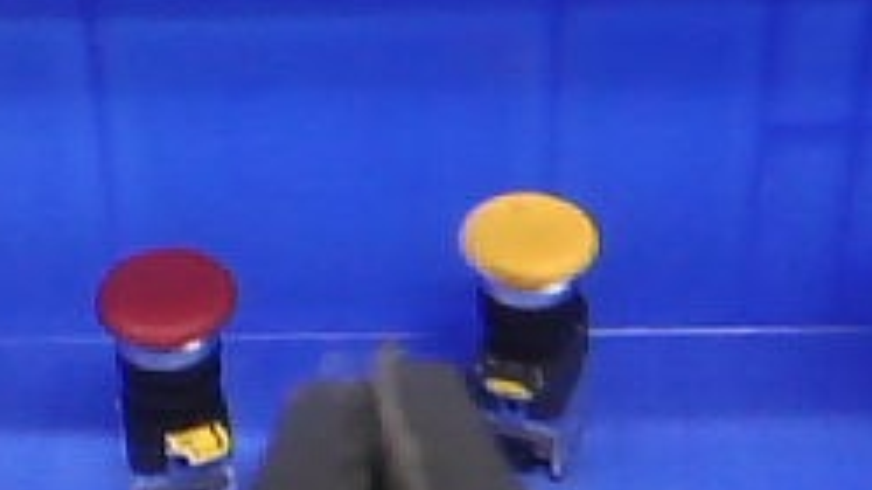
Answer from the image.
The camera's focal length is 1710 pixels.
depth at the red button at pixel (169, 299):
18 inches.
